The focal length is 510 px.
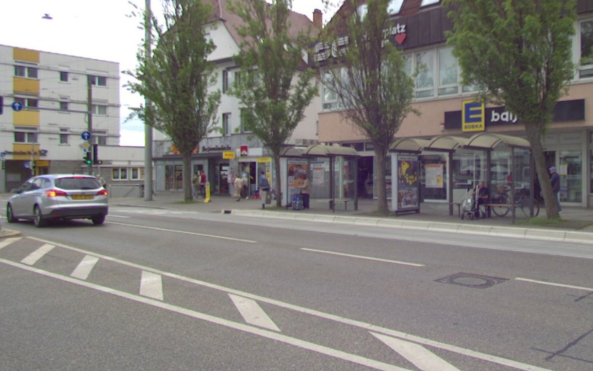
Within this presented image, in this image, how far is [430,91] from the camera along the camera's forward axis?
23.1m

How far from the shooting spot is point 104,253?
9975mm

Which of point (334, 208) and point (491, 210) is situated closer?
point (491, 210)

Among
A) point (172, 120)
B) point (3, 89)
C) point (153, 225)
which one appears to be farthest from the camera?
point (3, 89)

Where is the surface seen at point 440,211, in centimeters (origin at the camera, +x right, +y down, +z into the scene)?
(575, 103, 2002)

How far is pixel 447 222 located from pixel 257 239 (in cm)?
668

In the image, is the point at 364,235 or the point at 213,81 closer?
the point at 364,235

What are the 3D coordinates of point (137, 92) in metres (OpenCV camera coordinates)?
(-8.62, -5.00, 29.45)

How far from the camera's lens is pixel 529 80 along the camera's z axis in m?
13.2

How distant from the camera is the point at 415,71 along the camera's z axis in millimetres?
23508

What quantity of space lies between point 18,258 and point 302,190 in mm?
13807

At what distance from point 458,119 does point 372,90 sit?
5087mm

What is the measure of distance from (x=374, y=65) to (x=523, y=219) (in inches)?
292

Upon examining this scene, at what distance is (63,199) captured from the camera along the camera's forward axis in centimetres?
1454

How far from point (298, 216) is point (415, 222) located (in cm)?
504

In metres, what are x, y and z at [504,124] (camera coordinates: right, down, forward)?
(8.40, -2.38, 19.90)

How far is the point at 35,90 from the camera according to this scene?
58.9 metres

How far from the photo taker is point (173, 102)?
3036 cm

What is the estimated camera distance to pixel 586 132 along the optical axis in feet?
62.7

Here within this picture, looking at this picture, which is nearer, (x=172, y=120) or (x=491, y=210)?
(x=491, y=210)

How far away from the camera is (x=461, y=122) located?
21271mm

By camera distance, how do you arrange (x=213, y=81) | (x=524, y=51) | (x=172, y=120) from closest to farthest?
(x=524, y=51) → (x=172, y=120) → (x=213, y=81)

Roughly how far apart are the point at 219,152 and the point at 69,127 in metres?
31.5
